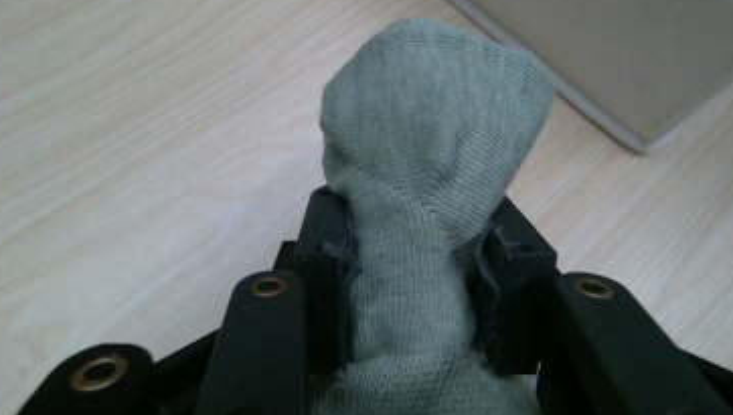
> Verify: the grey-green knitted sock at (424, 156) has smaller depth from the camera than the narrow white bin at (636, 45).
yes
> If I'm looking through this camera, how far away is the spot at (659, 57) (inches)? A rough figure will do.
8
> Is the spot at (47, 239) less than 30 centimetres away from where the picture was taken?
yes
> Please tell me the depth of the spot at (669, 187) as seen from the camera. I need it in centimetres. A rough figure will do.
23
